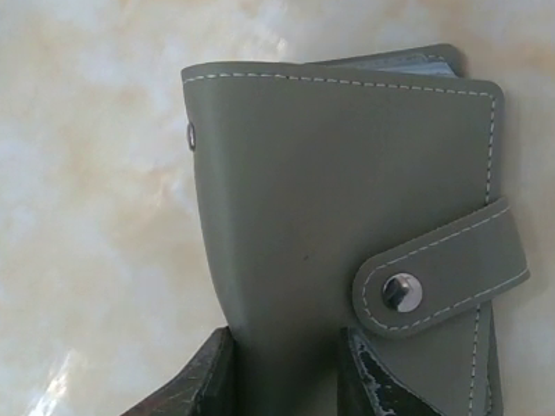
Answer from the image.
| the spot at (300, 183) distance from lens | 13 centimetres |
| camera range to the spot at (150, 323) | 20 centimetres |
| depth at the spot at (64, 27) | 21 centimetres |
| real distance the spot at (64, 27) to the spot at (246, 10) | 7 centimetres |
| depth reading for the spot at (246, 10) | 18 centimetres |
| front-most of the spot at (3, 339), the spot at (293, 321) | The spot at (293, 321) |
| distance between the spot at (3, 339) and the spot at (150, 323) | 7 centimetres |
